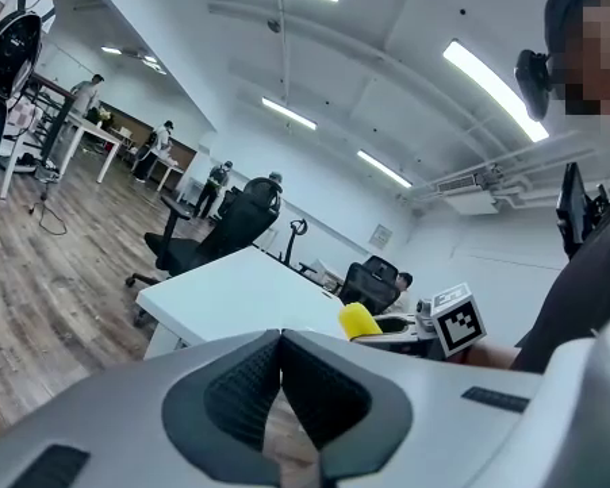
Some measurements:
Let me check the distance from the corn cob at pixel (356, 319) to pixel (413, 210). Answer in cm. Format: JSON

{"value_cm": 547}

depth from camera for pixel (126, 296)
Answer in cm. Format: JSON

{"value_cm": 104}

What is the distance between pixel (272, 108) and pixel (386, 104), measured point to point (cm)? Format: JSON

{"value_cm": 264}

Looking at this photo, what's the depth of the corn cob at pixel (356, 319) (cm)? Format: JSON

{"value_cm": 32}

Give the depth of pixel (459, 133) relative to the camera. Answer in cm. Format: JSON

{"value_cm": 229}

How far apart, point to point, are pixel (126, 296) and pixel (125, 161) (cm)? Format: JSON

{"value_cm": 528}

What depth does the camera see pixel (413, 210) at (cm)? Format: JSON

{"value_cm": 499}

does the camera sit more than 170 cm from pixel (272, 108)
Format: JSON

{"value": true}

